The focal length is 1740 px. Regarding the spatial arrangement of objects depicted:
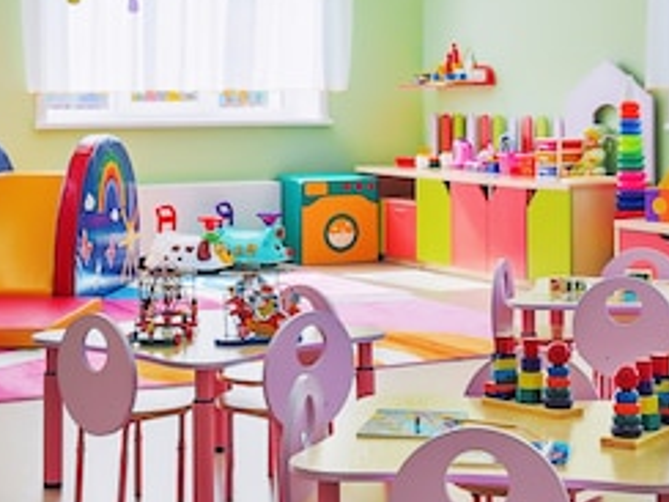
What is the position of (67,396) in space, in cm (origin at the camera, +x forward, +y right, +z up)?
(544, -81, -44)

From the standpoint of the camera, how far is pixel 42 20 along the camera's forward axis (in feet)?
37.7

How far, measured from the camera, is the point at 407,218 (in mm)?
12043

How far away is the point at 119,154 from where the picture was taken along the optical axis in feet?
32.6

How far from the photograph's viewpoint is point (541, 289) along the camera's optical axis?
22.0 ft

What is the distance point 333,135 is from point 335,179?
1.87 feet

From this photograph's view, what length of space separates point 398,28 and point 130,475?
7.30 m

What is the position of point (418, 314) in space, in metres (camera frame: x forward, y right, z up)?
(9.46, 0.45, -0.34)

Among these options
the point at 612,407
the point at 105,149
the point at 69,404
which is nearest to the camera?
the point at 612,407

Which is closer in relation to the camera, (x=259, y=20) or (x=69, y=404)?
(x=69, y=404)

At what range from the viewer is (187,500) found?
5500mm

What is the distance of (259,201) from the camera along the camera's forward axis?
12.2 m

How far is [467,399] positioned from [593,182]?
5728mm

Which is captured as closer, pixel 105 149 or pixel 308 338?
pixel 308 338

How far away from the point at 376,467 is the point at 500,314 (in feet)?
8.26

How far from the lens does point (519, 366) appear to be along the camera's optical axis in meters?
4.44

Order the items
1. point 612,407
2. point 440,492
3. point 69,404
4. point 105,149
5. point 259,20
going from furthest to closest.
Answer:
point 259,20 → point 105,149 → point 69,404 → point 612,407 → point 440,492

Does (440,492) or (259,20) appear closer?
(440,492)

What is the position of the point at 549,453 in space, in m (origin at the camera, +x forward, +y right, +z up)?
(3.90, 0.48, -0.45)

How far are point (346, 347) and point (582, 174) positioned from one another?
217 inches

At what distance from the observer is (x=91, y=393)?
211 inches

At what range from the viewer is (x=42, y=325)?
8.40 metres

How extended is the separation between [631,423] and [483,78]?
7.91 meters
